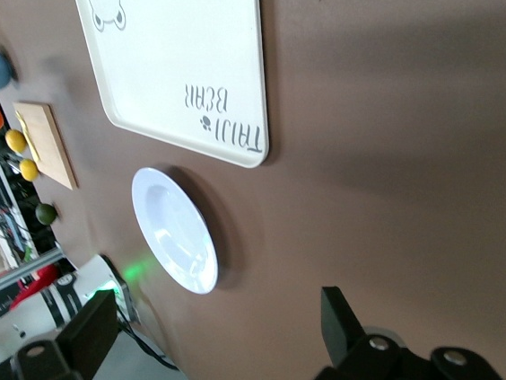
Operator: I need to center on the plate near (x=171, y=223). Shift left or right? Tell me briefly.
Robot: With the gripper as reference, the plate near (x=171, y=223) sits to the left.
Operator: What depth does the camera see the plate near (x=171, y=223) at? In inches, please. Tell me briefly.
Robot: The depth of the plate near (x=171, y=223) is 23.4 inches.
